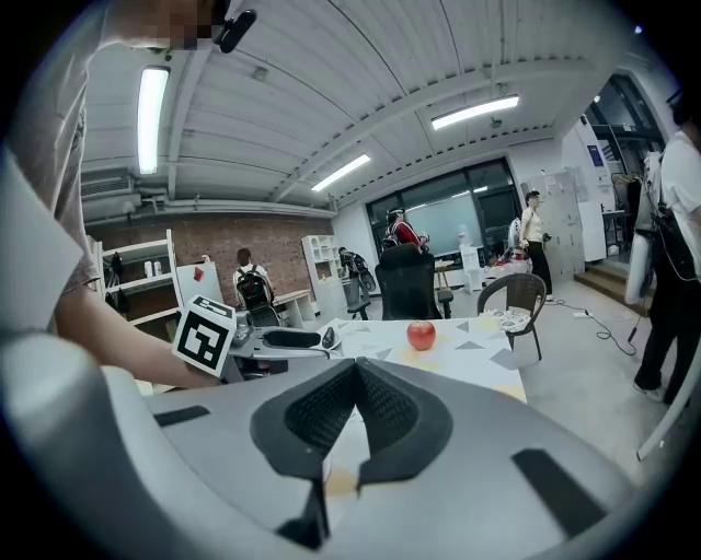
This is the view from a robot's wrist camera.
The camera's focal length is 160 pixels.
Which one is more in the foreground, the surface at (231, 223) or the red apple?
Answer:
The red apple
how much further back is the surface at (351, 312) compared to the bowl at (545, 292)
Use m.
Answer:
Can't see any bowl
